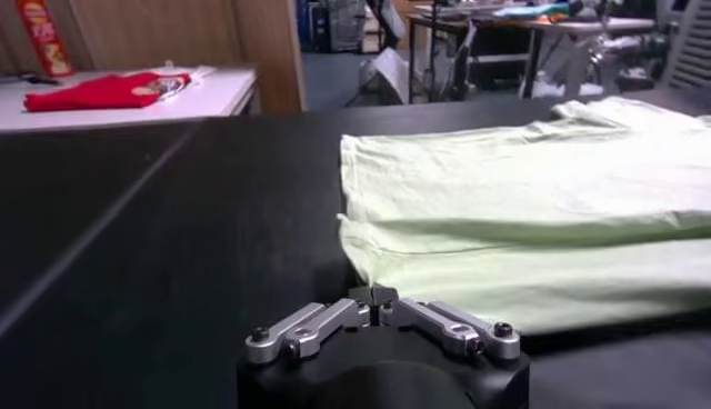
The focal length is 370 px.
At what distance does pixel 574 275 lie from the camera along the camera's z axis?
0.877 ft

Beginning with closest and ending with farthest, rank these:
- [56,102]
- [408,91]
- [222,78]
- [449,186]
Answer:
[449,186]
[56,102]
[222,78]
[408,91]

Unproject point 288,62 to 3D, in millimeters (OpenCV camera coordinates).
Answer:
(-194, -408, 1039)

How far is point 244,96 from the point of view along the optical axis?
907 mm

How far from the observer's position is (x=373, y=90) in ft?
12.390

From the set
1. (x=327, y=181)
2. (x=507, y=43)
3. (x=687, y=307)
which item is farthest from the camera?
(x=507, y=43)

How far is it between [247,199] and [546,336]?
301 millimetres

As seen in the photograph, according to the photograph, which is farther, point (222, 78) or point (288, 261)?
point (222, 78)

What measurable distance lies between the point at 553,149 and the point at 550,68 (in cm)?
330.7

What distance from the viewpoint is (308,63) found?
17.769 feet

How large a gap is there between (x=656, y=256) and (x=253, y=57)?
130.5 cm

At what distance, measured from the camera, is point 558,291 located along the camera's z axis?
0.259 m

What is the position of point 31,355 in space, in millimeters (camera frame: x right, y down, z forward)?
(-209, 96, 233)

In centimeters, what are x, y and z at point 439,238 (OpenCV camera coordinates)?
(7.0, 2.7, 30.8)

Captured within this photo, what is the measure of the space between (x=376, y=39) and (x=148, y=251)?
604.5cm

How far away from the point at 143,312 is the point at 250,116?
16.94 inches

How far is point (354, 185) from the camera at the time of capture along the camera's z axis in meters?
0.387

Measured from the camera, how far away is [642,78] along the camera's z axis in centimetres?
271.5

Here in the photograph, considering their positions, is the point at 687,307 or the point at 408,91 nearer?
the point at 687,307

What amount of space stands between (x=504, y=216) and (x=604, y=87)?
340.5 cm

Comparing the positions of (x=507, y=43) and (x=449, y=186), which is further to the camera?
(x=507, y=43)

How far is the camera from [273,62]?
1129mm

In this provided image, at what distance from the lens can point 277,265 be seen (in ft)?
0.977
